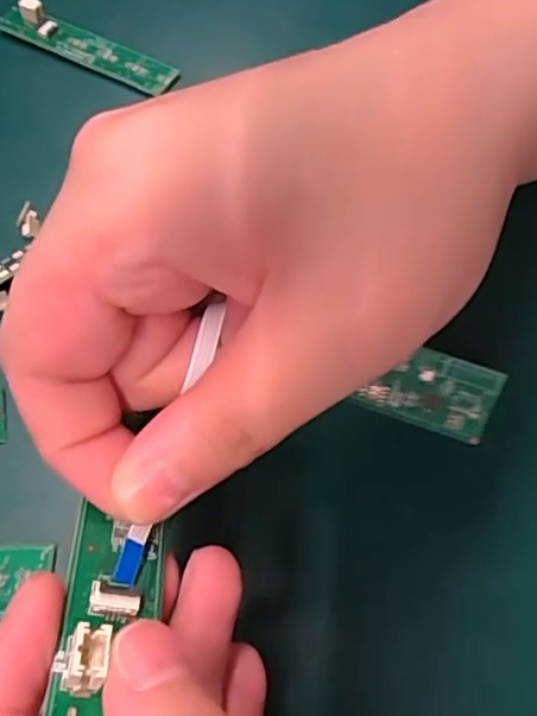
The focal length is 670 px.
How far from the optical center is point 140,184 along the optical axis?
101 mm

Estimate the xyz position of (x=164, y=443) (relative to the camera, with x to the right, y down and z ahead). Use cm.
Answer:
(-1.9, 1.5, 12.3)

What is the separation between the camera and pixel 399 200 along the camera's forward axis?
108mm

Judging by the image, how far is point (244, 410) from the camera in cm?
11.7

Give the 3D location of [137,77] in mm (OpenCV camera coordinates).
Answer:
(-53, -114, 264)

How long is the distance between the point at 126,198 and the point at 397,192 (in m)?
0.044

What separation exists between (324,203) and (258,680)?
9.4 cm

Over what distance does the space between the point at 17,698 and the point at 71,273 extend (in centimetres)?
6.7

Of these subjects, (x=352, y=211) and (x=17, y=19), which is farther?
(x=17, y=19)

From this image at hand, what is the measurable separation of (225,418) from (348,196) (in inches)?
1.73

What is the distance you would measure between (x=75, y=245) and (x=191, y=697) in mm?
72

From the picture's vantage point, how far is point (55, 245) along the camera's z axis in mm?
107

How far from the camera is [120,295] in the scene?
110 millimetres

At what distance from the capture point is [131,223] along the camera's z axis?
103mm

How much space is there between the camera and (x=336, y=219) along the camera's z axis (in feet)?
0.345

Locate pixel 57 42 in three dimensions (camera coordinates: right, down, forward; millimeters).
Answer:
(-88, -133, 271)

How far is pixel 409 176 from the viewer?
0.108 m

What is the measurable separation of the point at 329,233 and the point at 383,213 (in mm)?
10

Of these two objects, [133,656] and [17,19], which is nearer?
[133,656]

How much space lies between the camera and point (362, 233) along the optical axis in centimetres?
10.7
